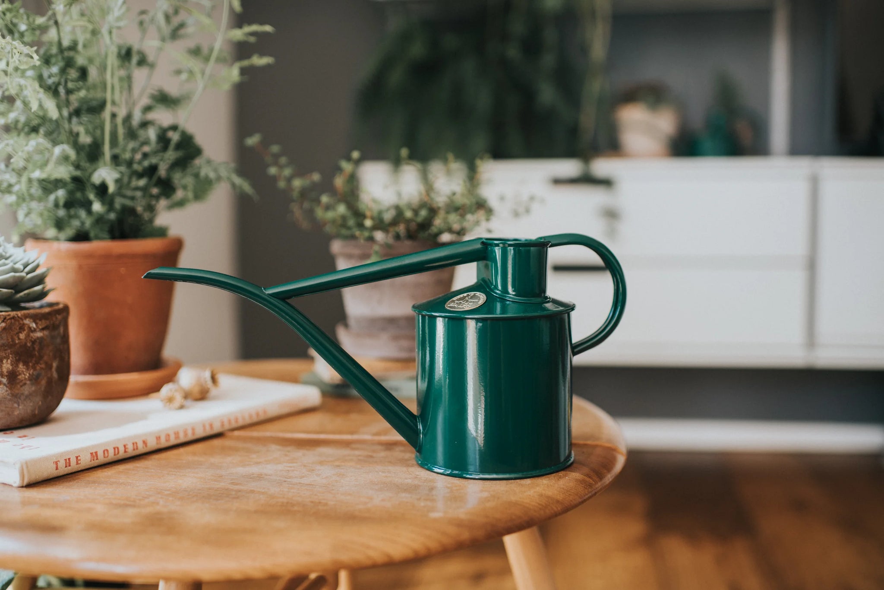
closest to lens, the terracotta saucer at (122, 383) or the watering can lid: watering can lid
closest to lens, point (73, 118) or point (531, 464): point (531, 464)
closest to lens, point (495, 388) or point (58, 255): point (495, 388)
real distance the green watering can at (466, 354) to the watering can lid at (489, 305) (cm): 4.0
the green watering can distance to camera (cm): 80.3
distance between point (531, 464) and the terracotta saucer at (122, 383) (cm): 41.4
